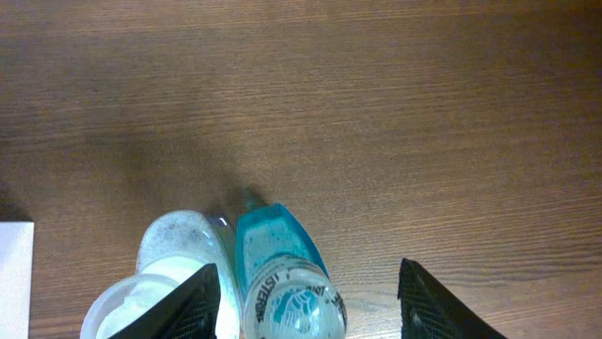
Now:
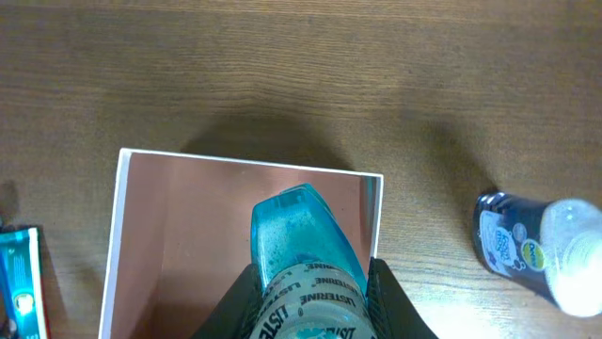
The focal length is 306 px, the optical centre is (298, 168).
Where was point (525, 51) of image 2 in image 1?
[228, 52]
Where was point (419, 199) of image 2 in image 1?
[117, 237]
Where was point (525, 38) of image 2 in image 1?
[226, 39]
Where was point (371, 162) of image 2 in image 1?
[50, 203]
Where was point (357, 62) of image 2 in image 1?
[26, 87]
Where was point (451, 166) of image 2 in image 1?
[155, 190]
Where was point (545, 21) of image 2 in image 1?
[245, 20]
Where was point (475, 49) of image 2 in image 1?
[171, 56]
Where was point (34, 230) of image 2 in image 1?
out of view
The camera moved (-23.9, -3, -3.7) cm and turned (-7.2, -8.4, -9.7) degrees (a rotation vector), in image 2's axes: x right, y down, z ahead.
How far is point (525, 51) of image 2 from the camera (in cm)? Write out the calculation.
In image 1: (228, 52)
Lens distortion: small
Corrected for the turn = (228, 52) rotated by (7.2, 8.4, 9.7) degrees = (296, 1)
Parallax in x = 296 - 525 = -229 px
Pixels from centre = 296 - 298 = -2 px
Depth = (focal length · move right - pixels from centre · move ahead) / parallax = (306 · (-23.9) - (-2) · (-3.7)) / (-229) = (-7313.4 - 7.4) / (-229) = -7320.8 / (-229) = 32.0 cm
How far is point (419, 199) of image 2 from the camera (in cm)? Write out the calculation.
In image 1: (117, 237)
Lens distortion: small
Corrected for the turn = (117, 237) rotated by (7.2, 8.4, 9.7) degrees = (170, 169)
Parallax in x = 170 - 419 = -249 px
Pixels from centre = 170 - 298 = -128 px
Depth = (focal length · move right - pixels from centre · move ahead) / parallax = (306 · (-23.9) - (-128) · (-3.7)) / (-249) = (-7313.4 - 473.6) / (-249) = -7787 / (-249) = 31.3 cm
